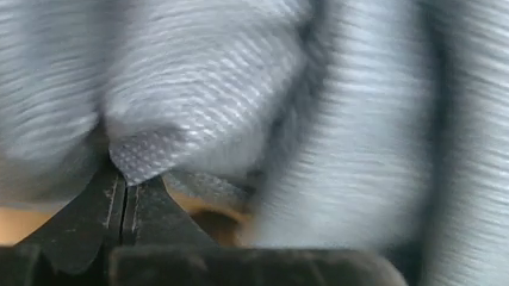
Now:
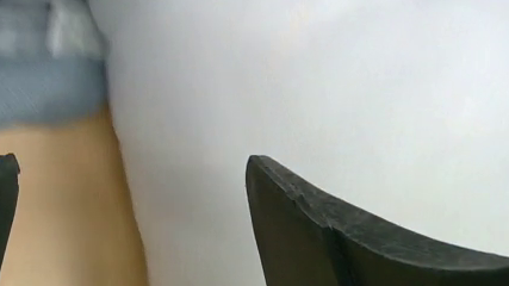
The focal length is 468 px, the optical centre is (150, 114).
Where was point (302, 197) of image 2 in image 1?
on the gripper
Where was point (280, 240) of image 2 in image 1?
on the gripper
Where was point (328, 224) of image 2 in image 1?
on the gripper
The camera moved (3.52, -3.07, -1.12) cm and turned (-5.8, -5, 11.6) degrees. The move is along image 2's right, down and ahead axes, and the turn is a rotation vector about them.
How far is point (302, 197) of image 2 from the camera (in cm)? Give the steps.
Same point in image 1: it moves with the camera, so can't triangulate
Depth by eye ≈ 10.4 cm
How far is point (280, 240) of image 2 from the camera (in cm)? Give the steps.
Same point in image 1: it moves with the camera, so can't triangulate
Depth by eye ≈ 11.3 cm
